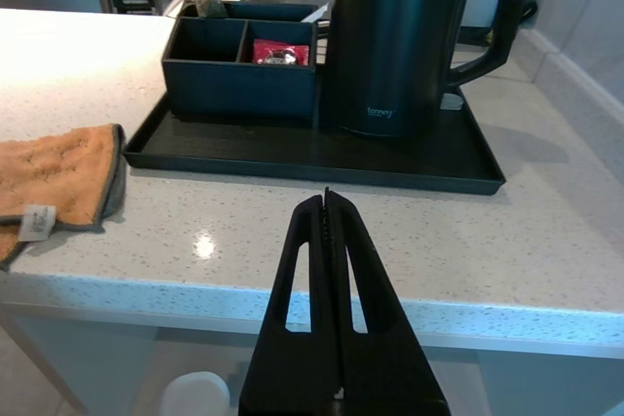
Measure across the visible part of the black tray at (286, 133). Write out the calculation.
Physical size ≈ 35.3 cm
Edge pixels: (143, 122), (490, 149)
Size in pixels = √((490 - 143)² + (149 - 122)²) = 348 px
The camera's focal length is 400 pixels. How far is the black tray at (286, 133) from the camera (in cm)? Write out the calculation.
Distance from the camera = focal length · physical size / size in pixels = 400 · 35.3 / 348 = 40.6 cm
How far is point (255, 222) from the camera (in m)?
0.327
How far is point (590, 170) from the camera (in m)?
0.399
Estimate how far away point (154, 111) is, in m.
0.427
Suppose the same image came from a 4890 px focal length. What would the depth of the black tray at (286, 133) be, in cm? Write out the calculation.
Distance from the camera = focal length · physical size / size in pixels = 4890 · 35.3 / 348 = 496.0 cm
